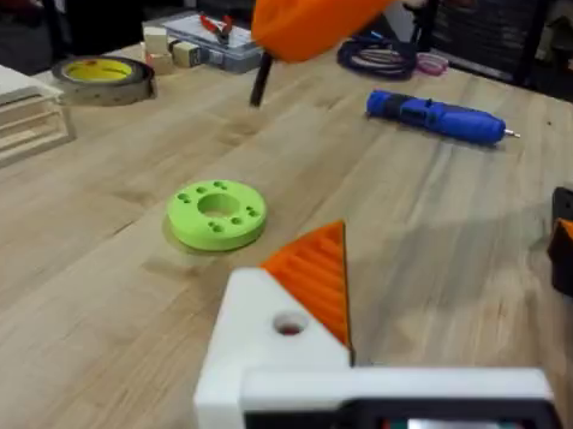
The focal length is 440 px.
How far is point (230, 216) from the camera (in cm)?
39.7
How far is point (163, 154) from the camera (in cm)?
49.4
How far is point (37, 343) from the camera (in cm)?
29.3
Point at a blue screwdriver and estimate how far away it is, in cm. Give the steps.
Location: (463, 123)
Opposite edges: (369, 98), (506, 135)
Apparent size = sqrt((506 - 369)^2 + (135 - 98)^2) = 142 px
Real size: about 20.5 cm
Depth = focal length * real size / apparent size = 440 * 20.5 / 142 = 63.5 cm
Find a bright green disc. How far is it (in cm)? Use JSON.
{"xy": [216, 210], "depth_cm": 42.7}
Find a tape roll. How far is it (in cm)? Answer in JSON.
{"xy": [102, 81], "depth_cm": 55.0}
